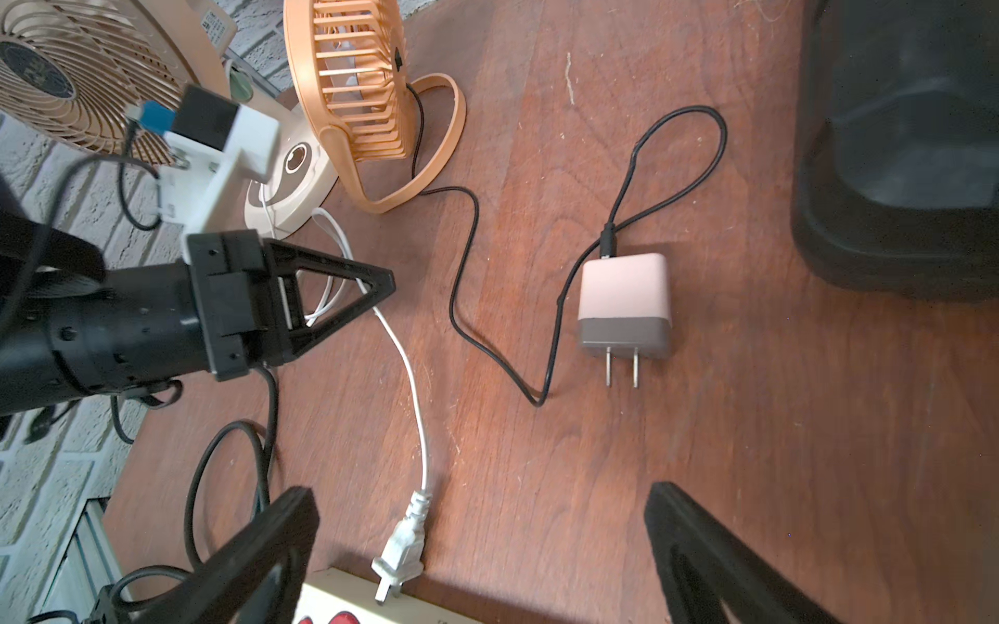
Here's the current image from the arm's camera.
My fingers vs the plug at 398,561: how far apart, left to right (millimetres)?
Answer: Maybe 50mm to the left.
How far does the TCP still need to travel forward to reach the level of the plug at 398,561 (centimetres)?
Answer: Approx. 6cm.
